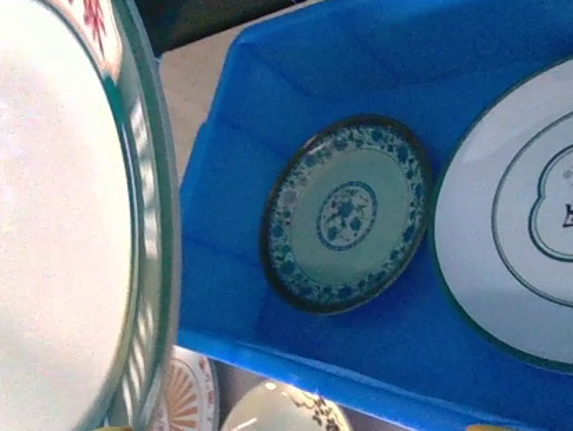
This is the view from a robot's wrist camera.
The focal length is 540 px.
Operator: At what distance from the camera does the point at x=169, y=63 appear?
Robot: 74 cm
Operator: The point at x=307, y=203: less than 28 cm from camera?
Robot: no
Operator: Does the point at x=450, y=205 appear deeper in the image than the point at x=301, y=194?
Robot: no
Operator: Give me the range from the camera to the point at x=518, y=18.
Robot: 31 cm
Operator: Let me know the depth of the point at x=494, y=99.
Robot: 33 cm
Operator: So how far away from us is the point at x=521, y=204 in this picture?
Robot: 31 cm
